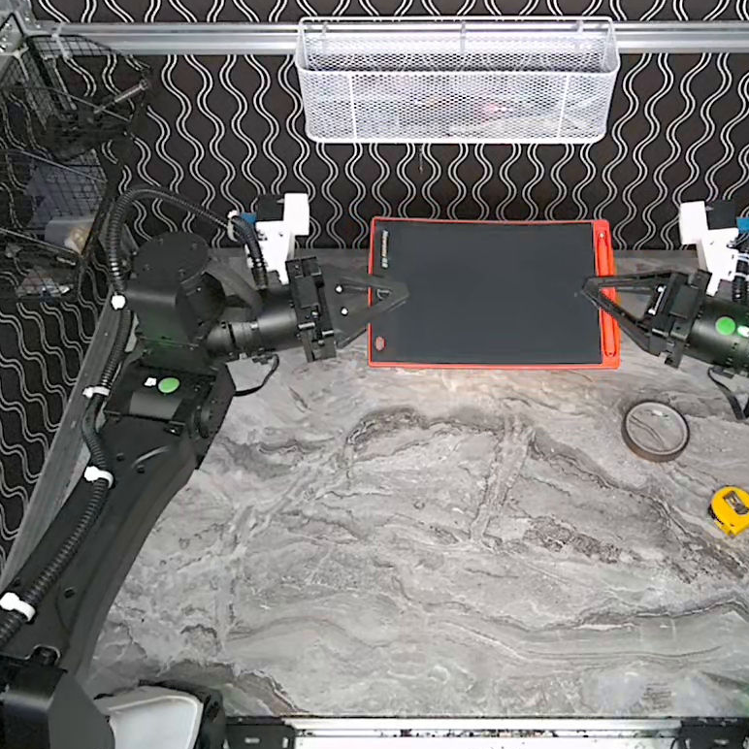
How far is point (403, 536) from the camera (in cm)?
92.0
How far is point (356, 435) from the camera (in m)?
1.009
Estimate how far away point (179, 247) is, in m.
0.551
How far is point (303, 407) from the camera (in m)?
1.037
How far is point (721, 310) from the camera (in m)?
0.605
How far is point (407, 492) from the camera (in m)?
0.958
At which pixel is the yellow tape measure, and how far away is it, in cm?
(736, 513), 91.4 cm
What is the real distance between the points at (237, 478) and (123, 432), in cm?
45.3
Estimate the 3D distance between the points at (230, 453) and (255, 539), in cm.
13.5
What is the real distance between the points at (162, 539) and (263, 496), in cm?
13.3
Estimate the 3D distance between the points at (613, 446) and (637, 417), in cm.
6.5
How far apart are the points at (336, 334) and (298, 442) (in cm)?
43.4
